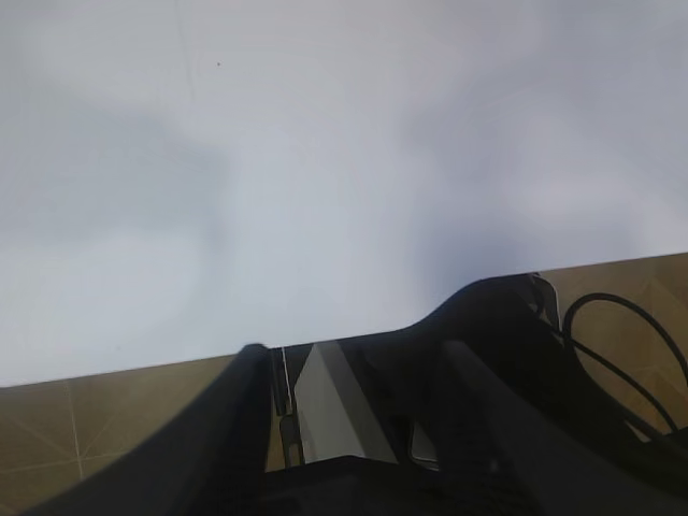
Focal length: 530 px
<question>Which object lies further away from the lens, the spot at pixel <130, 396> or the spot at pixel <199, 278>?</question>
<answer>spot at pixel <130, 396></answer>
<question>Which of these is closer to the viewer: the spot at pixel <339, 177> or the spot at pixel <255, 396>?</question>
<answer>spot at pixel <255, 396></answer>
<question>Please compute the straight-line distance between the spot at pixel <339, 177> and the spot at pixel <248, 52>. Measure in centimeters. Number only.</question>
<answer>8.5</answer>
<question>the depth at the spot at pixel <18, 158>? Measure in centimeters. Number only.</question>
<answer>27.7</answer>
